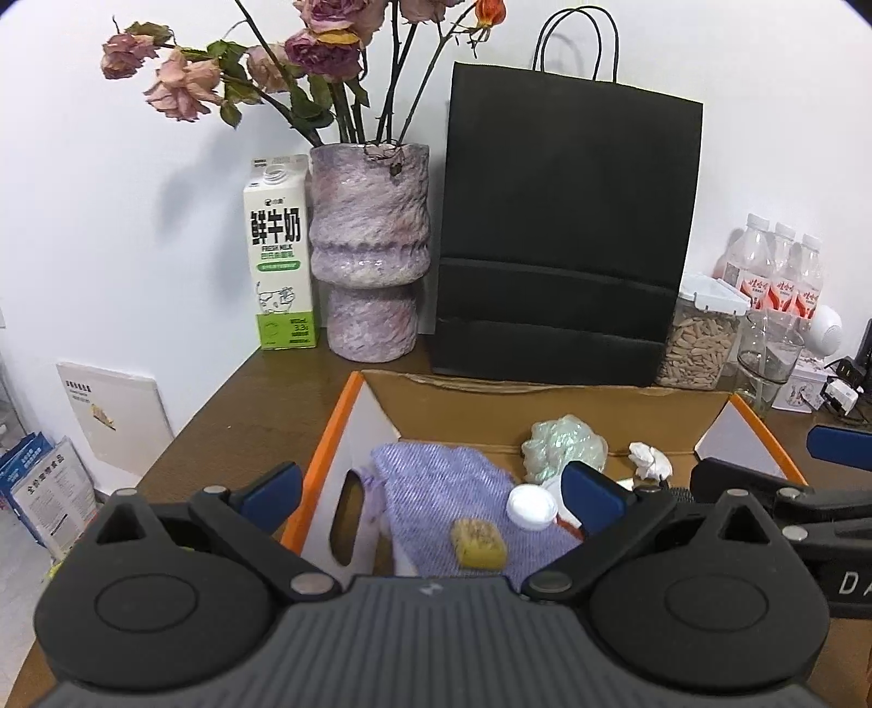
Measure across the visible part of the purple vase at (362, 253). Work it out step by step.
True span ≈ 12.7 cm
Edge pixels: (312, 253), (429, 253)
Apparent span = 429 - 312 = 117 px
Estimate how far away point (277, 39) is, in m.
0.379
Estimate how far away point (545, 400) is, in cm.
30.8
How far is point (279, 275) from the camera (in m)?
0.445
